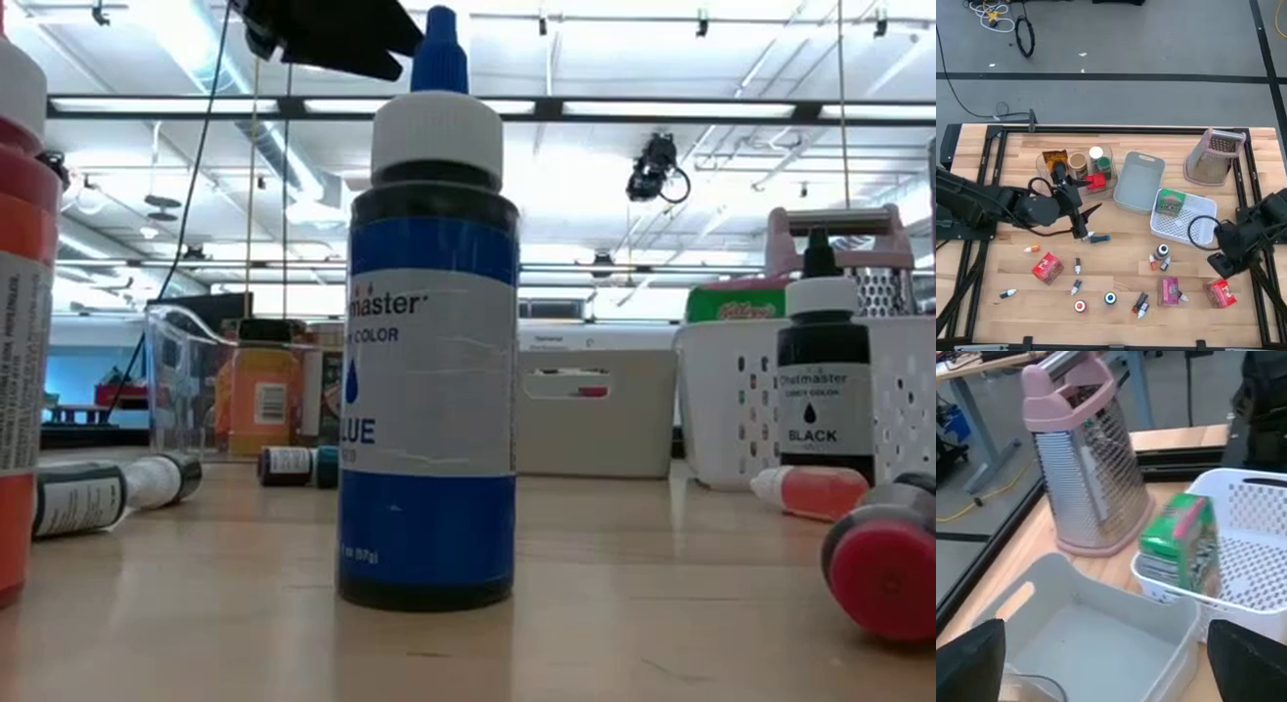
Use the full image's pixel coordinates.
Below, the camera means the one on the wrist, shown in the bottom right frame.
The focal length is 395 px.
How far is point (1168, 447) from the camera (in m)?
0.704
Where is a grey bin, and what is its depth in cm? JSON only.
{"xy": [1095, 652], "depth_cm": 42.5}
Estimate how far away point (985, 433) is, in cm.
289.1
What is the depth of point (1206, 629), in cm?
37.0
